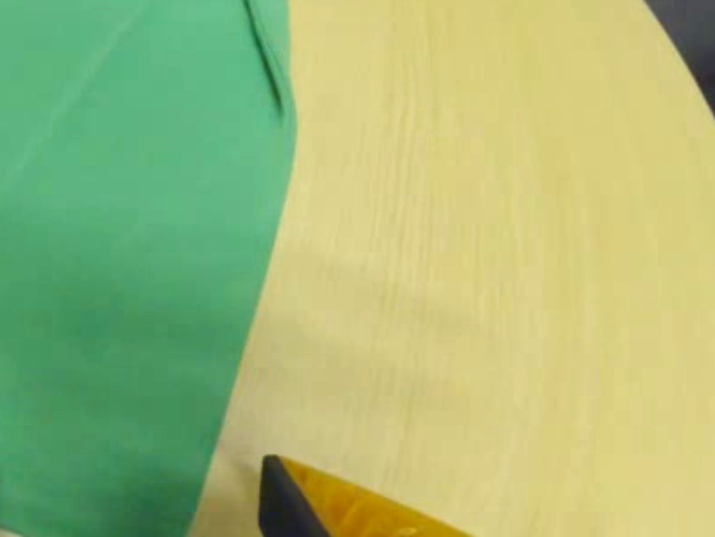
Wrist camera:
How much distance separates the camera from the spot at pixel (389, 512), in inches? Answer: 5.0 inches.
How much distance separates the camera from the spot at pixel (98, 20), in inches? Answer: 9.3 inches.
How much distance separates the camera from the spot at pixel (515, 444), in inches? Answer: 8.1 inches.
